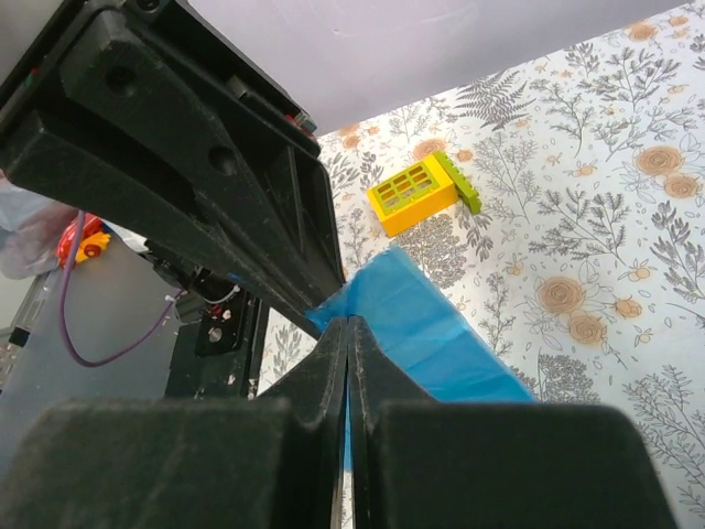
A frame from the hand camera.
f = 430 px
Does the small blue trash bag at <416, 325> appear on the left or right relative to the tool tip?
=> Right.
